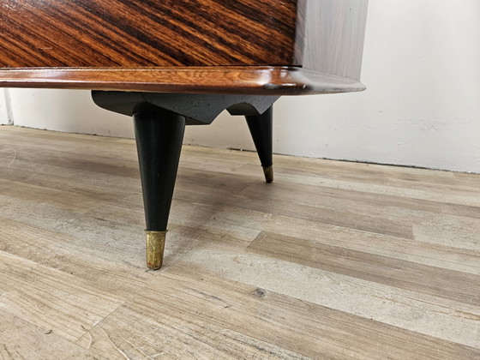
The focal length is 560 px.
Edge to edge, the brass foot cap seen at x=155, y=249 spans 2 cm.
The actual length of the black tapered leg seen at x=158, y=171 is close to 16 cm.
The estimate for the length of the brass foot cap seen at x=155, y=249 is 4 cm.
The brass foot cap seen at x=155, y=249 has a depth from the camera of 58 cm.
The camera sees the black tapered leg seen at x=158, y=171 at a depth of 56 cm.
